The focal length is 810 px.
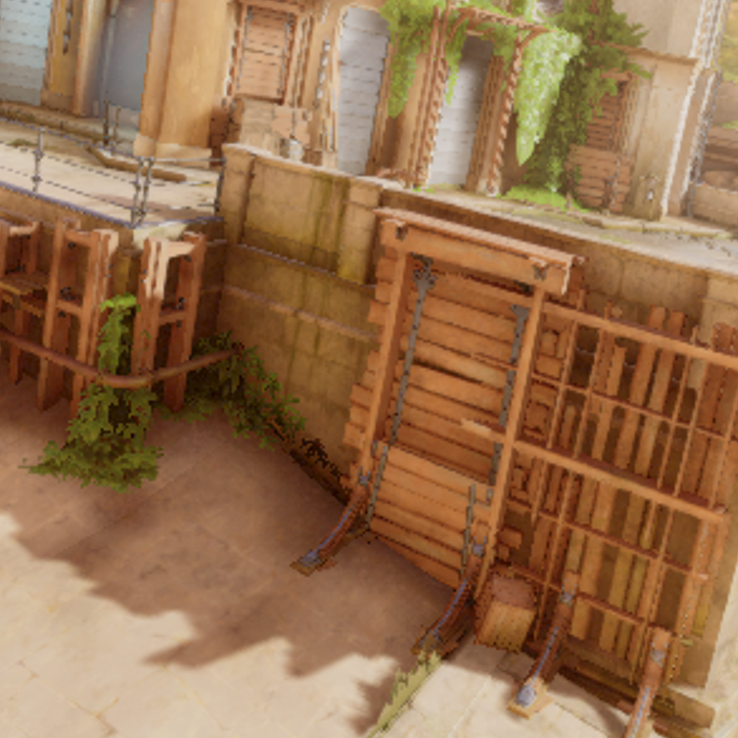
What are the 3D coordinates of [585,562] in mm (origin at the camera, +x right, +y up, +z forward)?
(2878, -2431, 10805)

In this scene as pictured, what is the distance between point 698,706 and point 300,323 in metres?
7.33

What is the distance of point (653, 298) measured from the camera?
9.67 m

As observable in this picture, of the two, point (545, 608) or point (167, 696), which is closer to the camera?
point (167, 696)

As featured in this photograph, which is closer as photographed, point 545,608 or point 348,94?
point 545,608

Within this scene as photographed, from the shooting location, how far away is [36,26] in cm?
2139

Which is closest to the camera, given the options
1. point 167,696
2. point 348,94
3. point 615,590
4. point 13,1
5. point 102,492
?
point 167,696

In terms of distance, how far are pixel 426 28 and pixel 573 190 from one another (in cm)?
629

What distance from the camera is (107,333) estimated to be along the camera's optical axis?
1146 centimetres

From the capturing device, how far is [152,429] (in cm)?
1261

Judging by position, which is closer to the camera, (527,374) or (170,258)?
(527,374)

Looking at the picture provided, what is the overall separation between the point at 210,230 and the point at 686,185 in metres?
16.5

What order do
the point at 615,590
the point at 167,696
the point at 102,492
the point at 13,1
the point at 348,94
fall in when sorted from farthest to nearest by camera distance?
the point at 13,1
the point at 348,94
the point at 102,492
the point at 615,590
the point at 167,696

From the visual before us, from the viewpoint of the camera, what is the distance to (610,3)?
19693 mm

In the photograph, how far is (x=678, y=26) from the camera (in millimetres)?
19389

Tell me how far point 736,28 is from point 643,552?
30452 millimetres

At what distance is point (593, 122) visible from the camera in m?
20.7

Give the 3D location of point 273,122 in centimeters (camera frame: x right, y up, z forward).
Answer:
(-202, 541, 1727)

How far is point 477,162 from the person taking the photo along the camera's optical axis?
20.2 m

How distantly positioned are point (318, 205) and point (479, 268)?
123 inches

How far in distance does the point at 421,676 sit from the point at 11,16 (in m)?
19.6

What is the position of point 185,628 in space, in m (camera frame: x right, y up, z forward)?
(-1.93, -2.74, 10.12)

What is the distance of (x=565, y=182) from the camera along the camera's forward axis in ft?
69.7
